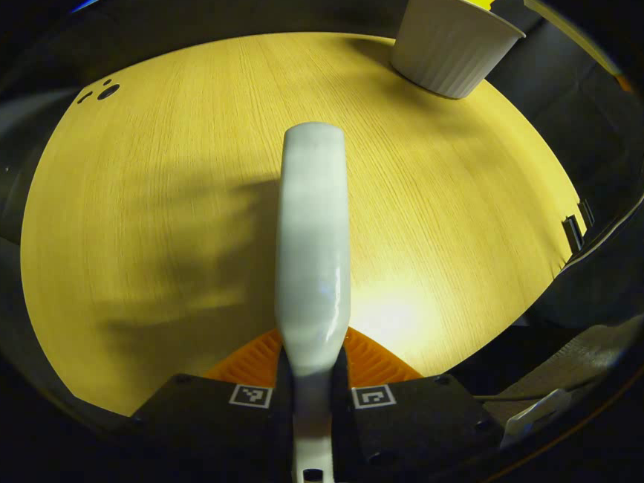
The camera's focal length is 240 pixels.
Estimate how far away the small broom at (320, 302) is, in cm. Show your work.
Physical size ≈ 3.4 cm
Edges: (275, 302), (350, 302)
Apparent size = 350 - 275 = 75 px
Depth = focal length · physical size / apparent size = 240 · 3.4 / 75 = 10.9 cm
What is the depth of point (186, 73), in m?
0.246
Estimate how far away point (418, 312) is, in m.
0.195
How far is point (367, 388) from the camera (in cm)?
6.9
